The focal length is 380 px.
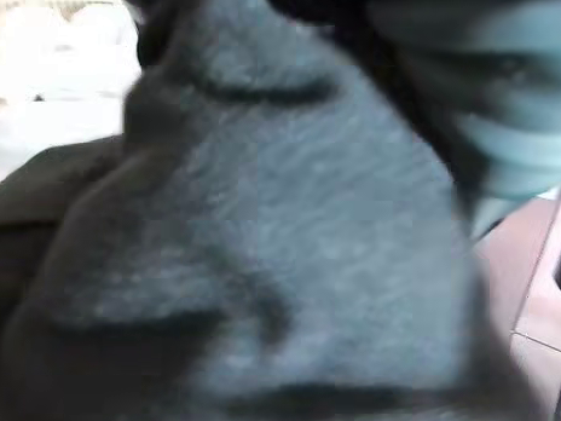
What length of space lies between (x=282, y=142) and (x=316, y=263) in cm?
2.4

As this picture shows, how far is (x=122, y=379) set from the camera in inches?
2.53

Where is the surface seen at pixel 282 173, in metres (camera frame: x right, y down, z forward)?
(0.000, -0.007, 0.073)

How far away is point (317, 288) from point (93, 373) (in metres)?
0.043

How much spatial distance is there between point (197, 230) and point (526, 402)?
0.076 meters

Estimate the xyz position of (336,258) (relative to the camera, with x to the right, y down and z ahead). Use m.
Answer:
(0.011, 0.010, 0.075)

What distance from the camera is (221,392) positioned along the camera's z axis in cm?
6.4

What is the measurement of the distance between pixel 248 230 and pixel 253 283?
1.0cm

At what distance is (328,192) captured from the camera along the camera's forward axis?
0.249ft

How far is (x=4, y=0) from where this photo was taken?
0.335 meters

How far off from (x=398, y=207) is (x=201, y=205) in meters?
0.040

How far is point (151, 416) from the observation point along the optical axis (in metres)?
0.061

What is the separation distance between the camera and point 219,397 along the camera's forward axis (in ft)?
0.210

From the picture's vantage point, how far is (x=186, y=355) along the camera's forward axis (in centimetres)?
6.5

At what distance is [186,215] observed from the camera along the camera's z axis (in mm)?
71

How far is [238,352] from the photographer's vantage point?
6.6 centimetres

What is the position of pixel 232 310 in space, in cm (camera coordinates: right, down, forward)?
(-0.9, 1.9, 7.0)
